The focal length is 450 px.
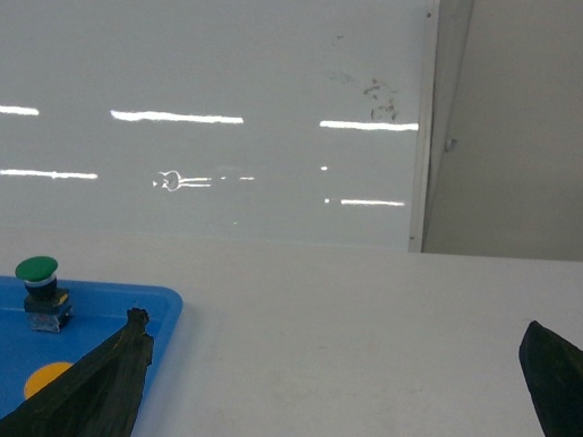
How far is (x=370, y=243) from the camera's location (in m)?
0.672

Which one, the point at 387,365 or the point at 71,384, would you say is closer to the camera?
the point at 71,384

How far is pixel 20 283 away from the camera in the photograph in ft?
1.633

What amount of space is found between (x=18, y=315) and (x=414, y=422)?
1.402 feet

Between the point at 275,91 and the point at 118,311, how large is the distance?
368 millimetres

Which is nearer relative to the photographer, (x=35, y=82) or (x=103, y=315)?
(x=103, y=315)

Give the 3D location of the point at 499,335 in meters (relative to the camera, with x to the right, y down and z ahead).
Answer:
(0.236, 0.133, 0.506)

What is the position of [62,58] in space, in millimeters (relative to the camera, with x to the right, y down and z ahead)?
(-327, -229, 656)

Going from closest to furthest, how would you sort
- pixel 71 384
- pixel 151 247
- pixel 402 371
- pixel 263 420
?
pixel 71 384
pixel 263 420
pixel 402 371
pixel 151 247

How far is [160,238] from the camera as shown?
66.4 centimetres

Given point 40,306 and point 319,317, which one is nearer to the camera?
point 40,306

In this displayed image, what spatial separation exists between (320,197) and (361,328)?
0.748 feet

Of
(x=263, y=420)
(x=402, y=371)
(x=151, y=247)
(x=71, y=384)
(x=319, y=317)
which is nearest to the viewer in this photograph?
(x=71, y=384)

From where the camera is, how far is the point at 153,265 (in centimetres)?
60.0

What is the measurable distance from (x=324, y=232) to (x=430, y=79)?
0.266 meters

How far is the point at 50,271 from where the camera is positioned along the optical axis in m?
0.445

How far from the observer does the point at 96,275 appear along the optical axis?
571 mm

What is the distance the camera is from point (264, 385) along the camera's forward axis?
0.429m

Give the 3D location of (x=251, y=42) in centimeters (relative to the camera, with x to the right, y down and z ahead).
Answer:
(-5.6, -24.9, 64.9)

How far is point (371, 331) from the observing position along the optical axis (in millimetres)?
503

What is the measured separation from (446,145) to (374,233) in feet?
0.543

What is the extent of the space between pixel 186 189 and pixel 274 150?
0.468 feet

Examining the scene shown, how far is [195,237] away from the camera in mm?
672
